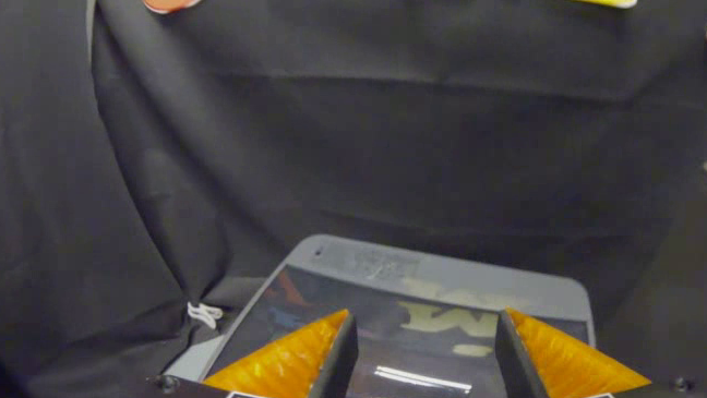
How much distance lies between the spot at pixel (376, 320) and the spot at pixel (537, 287), point to point? Answer in centimetres. Answer in JSON.
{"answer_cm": 17.7}
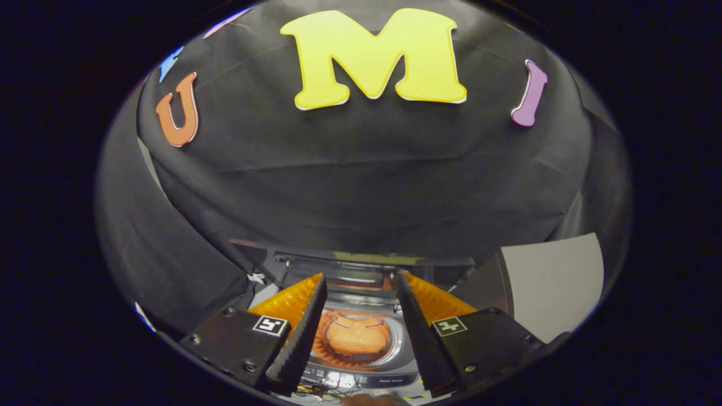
How much distance lies between the spot at pixel (263, 312) and the black cloth wall @ (361, 186), point to point? Answer in centimetres. Answer in JSON.
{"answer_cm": 45.5}
